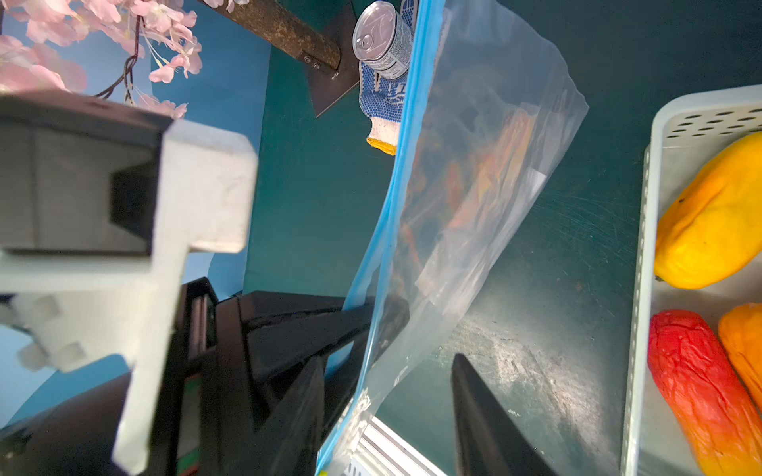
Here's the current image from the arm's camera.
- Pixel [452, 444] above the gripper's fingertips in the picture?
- No.
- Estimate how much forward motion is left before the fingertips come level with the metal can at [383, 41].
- About 36.2 cm along the axis.
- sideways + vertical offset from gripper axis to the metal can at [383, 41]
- The gripper should go 0.1 cm left and 13.1 cm up.
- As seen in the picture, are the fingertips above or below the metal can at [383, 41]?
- In the picture, the fingertips are below the metal can at [383, 41].
